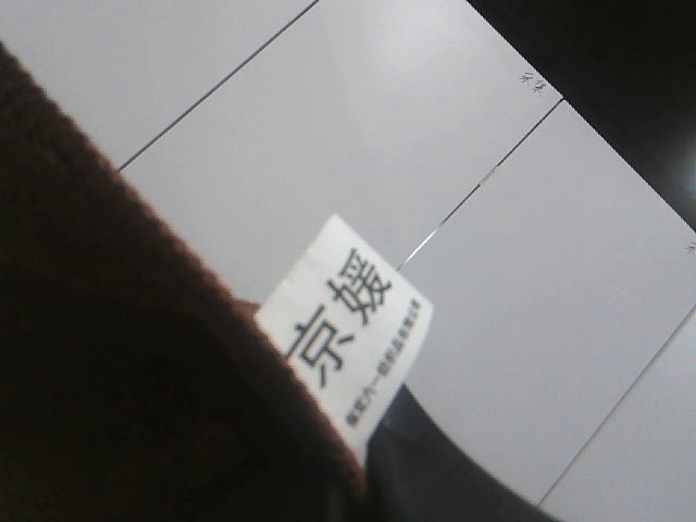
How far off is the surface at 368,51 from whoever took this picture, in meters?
0.35 m
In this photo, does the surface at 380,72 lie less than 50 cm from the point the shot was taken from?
yes
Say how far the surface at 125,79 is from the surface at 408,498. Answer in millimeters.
326 mm
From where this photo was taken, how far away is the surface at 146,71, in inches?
13 in
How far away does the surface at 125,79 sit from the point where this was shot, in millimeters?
329 mm
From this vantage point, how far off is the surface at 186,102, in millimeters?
331 mm
